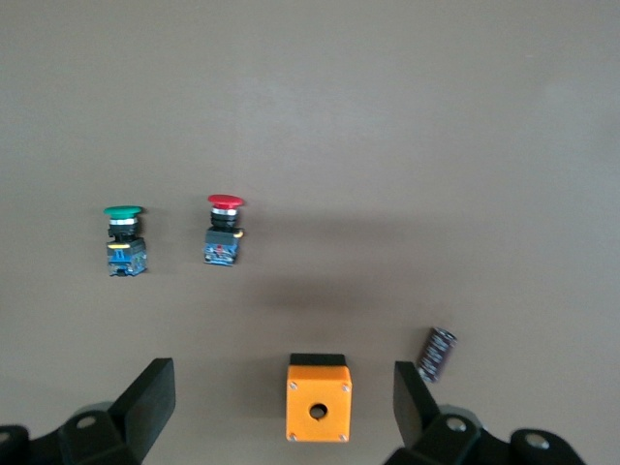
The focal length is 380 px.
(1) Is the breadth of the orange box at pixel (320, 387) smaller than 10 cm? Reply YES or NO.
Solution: YES.
